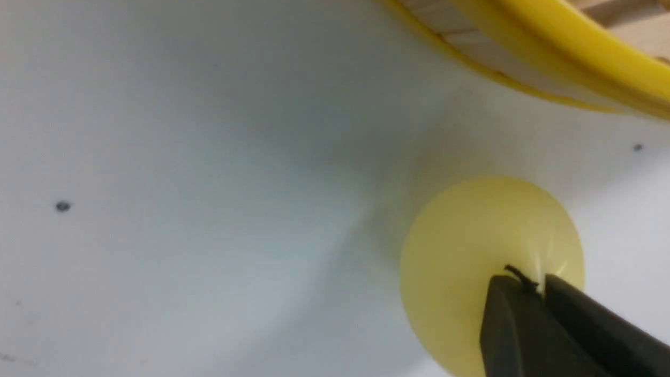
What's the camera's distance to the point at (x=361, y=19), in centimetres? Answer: It's 13.6 centimetres away.
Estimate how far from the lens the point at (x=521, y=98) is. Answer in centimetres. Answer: Somewhere near 14.7 centimetres.
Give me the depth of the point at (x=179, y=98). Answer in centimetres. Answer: 14.0 centimetres from the camera.
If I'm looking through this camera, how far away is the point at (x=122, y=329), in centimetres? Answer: I'd say 16.4 centimetres.
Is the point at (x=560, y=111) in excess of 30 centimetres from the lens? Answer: no
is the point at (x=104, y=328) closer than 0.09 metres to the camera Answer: no
